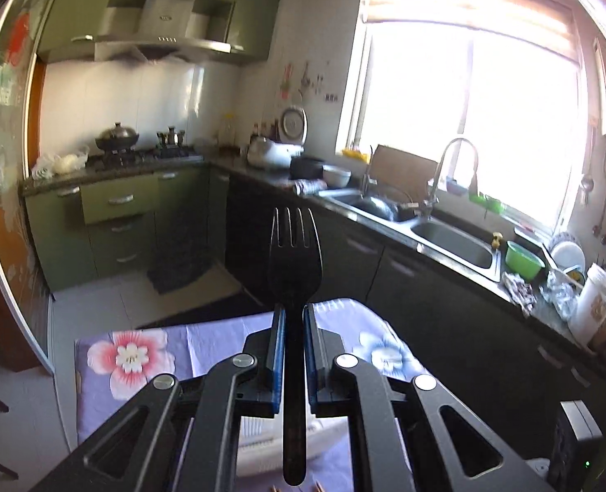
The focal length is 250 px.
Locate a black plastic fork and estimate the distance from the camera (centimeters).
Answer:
[295,248], 12.4 centimeters

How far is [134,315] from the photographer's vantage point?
4.027 ft

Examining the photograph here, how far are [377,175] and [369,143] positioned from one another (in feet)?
1.045

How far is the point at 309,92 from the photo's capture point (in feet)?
5.032

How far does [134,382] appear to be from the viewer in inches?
11.17

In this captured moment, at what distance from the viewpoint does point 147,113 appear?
1494mm

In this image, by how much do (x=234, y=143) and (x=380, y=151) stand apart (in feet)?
4.502

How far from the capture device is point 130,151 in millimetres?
1368

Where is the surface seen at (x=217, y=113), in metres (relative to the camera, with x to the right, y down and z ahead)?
(-0.743, -1.181, 1.943)

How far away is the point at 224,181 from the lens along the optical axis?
4.765 ft

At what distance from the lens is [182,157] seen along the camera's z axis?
59.04 inches

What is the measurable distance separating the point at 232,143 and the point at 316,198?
1464mm

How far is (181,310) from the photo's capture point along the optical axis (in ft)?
4.502

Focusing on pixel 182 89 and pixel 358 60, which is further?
pixel 182 89

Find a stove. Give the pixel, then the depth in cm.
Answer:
[142,153], 145.0 cm

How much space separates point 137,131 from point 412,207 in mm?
1948

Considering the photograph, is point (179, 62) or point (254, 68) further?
point (254, 68)

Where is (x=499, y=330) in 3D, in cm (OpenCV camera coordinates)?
(59.1, 24.6, 55.6)

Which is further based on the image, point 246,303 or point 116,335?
point 246,303

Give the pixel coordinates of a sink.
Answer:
[452, 240]
